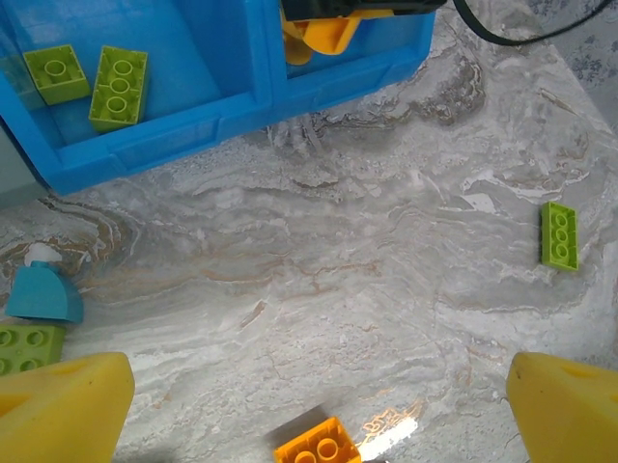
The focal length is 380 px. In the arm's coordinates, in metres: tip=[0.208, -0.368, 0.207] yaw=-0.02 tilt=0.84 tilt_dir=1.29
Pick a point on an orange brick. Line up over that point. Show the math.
Orange brick: pixel (314, 446)
Spot straight below the gripper: (243, 373)
Offset right in the picture ≈ 0.047 m
Offset up in the picture ≈ -0.044 m
Picture right, in the arm's axes = (cos(yaw), sin(yaw)) = (cos(-0.02), sin(-0.02)) = (1.000, -0.020)
Picture up, in the arm's axes = (-sin(yaw), cos(yaw)) = (0.020, 1.000)
Move = offset right × picture right + offset up × picture up = 0.047 × (1.000, -0.020) + (-0.044) × (0.020, 1.000) = (0.046, -0.045) m
New position = tip + move = (0.208, -0.368) + (0.046, -0.045) = (0.254, -0.413) m
Distance to move = √(0.046² + (-0.045)²) = 0.064 m
Already lined up (within 0.02 m)? 0.064 ≥ 0.02, so no
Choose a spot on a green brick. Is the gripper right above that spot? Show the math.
Green brick: pixel (559, 234)
Spot straight below the gripper: (243, 373)
Offset right in the picture ≈ 0.294 m
Offset up in the picture ≈ 0.127 m
Picture right, in the arm's axes = (cos(yaw), sin(yaw)) = (cos(-0.02), sin(-0.02)) = (1.000, -0.020)
Picture up, in the arm's axes = (-sin(yaw), cos(yaw)) = (0.020, 1.000)
Move = offset right × picture right + offset up × picture up = 0.294 × (1.000, -0.020) + 0.127 × (0.020, 1.000) = (0.297, 0.121) m
New position = tip + move = (0.208, -0.368) + (0.297, 0.121) = (0.505, -0.247) m
Distance to move = √(0.297² + 0.121²) = 0.321 m
Lined up (within 0.02 m)? 0.321 ≥ 0.02, so no
